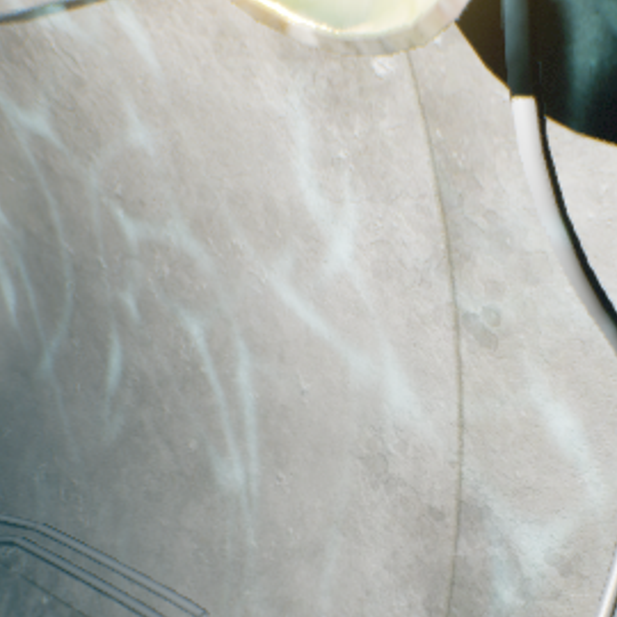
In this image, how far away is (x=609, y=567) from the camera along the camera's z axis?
1.61m

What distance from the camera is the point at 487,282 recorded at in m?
1.85

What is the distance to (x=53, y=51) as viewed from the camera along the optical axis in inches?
106

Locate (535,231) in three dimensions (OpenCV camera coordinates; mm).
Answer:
(529, -166, 1701)

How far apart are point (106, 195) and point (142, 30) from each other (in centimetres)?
79

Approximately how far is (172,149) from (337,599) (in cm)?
155

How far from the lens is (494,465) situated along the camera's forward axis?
1960mm

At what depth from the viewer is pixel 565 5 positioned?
4.72 ft

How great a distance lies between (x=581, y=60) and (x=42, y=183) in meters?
2.35

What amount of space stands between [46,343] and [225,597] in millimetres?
1567

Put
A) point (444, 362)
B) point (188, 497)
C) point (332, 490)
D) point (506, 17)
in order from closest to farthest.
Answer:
point (506, 17), point (444, 362), point (332, 490), point (188, 497)

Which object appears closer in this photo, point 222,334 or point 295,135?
point 295,135

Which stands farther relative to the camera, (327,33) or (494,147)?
(494,147)

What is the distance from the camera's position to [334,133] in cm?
202

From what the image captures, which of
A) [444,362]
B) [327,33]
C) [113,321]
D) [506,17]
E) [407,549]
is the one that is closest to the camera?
[327,33]

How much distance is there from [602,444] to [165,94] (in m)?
1.61

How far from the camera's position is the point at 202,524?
9.78 ft

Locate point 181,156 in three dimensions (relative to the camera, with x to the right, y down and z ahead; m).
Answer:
(-0.37, -0.43, 2.54)

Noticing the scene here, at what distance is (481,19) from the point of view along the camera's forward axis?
5.17 feet

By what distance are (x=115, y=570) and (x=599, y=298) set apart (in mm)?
2642

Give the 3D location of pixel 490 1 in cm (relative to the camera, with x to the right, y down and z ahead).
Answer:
(36, -57, 154)

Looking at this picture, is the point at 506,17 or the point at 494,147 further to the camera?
the point at 494,147

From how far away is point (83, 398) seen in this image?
11.7 ft
